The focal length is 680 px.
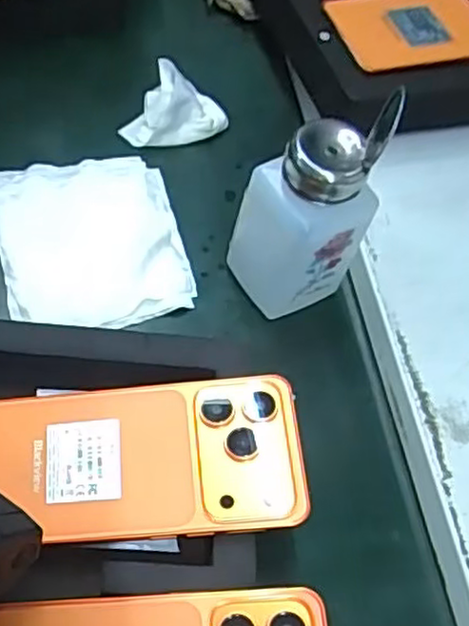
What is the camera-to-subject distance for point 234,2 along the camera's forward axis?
559 millimetres

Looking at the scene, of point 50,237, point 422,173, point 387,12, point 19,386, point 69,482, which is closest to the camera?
point 69,482

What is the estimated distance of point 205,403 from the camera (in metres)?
0.32

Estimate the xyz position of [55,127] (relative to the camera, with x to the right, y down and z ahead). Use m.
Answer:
(-0.133, -0.134, 0.511)

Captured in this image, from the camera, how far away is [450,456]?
0.36m

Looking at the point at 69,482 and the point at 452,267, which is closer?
the point at 69,482

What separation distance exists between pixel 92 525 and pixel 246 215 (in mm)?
189

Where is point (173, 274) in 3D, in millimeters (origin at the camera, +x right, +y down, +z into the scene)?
(-37, -22, 409)

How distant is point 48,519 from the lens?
0.966 feet

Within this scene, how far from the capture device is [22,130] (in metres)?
0.51

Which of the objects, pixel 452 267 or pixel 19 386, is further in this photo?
pixel 452 267

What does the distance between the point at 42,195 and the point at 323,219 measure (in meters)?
0.18

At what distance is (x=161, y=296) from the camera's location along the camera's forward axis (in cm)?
40.0

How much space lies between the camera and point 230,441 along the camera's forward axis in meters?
0.32

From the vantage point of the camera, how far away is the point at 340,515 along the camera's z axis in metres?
0.36

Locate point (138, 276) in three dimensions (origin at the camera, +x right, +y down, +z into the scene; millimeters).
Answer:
(-57, -21, 401)

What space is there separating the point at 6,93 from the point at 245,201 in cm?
21.6

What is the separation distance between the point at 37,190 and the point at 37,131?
10.1 centimetres

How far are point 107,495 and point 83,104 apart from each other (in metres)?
0.31

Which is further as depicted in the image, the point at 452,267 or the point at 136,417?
the point at 452,267

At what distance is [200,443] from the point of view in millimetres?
317

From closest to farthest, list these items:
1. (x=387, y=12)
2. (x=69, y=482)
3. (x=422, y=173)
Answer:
1. (x=69, y=482)
2. (x=422, y=173)
3. (x=387, y=12)

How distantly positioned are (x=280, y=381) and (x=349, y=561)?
10.3cm
